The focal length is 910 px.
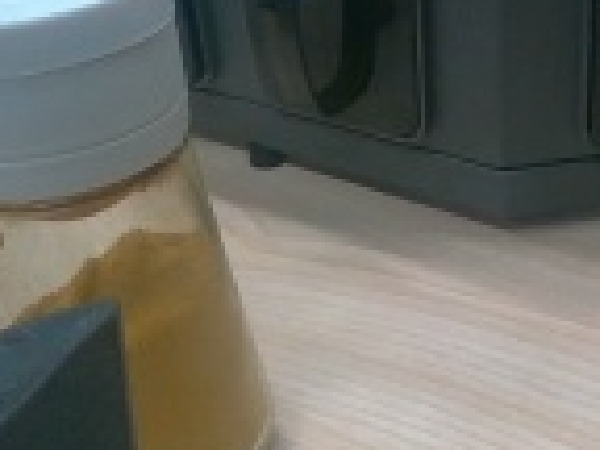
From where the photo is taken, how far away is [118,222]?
208 mm

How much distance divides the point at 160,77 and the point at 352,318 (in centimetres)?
14.7

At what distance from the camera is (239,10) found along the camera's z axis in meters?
0.391

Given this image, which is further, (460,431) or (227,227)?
(227,227)

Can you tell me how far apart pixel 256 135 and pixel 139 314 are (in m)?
0.234

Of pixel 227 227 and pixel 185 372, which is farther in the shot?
pixel 227 227

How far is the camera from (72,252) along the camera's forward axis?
209 mm

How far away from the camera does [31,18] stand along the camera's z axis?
0.183 m

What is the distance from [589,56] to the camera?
0.991 ft

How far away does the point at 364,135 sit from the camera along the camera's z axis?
0.383m

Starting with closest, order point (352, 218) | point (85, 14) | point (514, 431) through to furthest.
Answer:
point (85, 14) → point (514, 431) → point (352, 218)

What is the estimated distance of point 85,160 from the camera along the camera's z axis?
0.196 m

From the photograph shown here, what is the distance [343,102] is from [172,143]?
0.159 metres

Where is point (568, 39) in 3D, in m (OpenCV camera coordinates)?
(0.091, -0.063, 0.299)

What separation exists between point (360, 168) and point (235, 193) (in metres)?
0.060

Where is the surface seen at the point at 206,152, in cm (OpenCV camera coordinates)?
(-4.3, -3.5, 45.7)

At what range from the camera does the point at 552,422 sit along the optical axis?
262mm

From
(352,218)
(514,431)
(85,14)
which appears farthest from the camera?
(352,218)

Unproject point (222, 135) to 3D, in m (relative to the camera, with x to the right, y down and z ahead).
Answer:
(-0.035, -0.043, 0.462)

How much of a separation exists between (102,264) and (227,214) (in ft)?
0.629

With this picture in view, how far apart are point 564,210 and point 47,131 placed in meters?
0.213

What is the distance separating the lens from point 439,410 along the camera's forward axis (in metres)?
0.275

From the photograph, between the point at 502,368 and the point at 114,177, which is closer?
the point at 114,177
